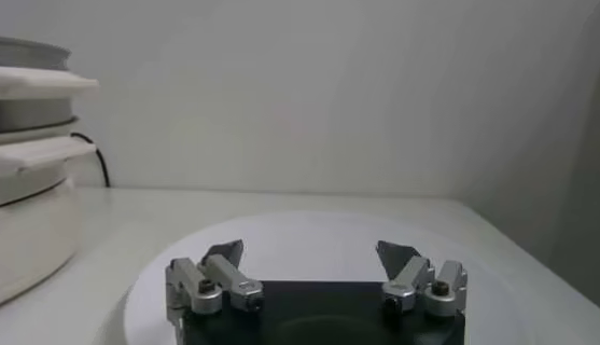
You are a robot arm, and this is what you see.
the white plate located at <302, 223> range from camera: 43.7 cm.
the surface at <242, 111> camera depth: 60.5 cm.
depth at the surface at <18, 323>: 28.1 cm.
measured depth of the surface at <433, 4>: 55.6 cm.
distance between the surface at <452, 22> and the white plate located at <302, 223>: 41.0 cm.
